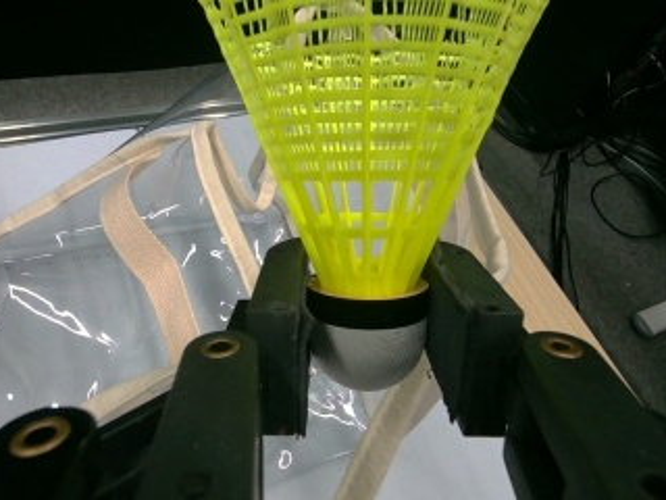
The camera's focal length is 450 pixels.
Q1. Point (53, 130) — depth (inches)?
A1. 47.2 inches

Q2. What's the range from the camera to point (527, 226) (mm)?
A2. 1337 millimeters

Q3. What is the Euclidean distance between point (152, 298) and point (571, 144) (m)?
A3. 1.633 meters

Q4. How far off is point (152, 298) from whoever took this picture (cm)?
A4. 23.4 centimeters

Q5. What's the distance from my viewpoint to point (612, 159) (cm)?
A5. 157.6 centimeters

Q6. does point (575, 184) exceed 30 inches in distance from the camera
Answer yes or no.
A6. Yes

